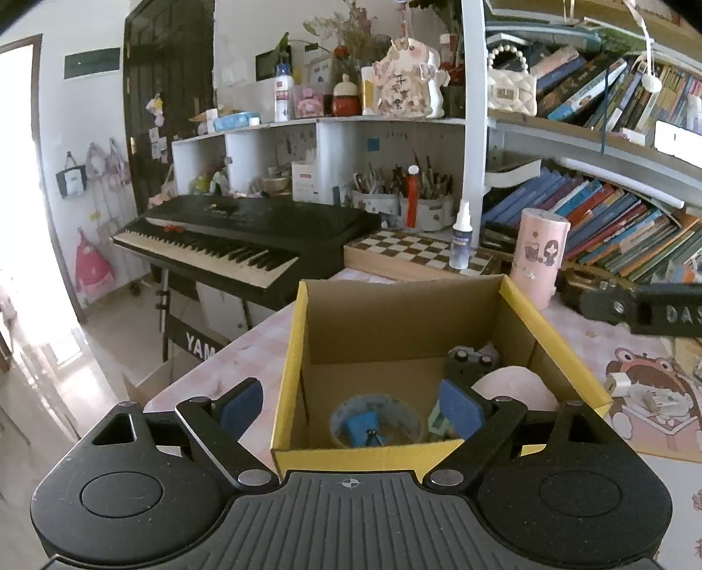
Need the farther of point [220, 170] and point [133, 63] from the camera.
Point [133, 63].
What distance is point [166, 213] from the camera at? A rough figure will do.
101 cm.
What depth does the camera see point [452, 169] at? A rough figure will do.
84 cm.
Give me the depth of point [529, 491]. A rough figure will do.
5 cm.
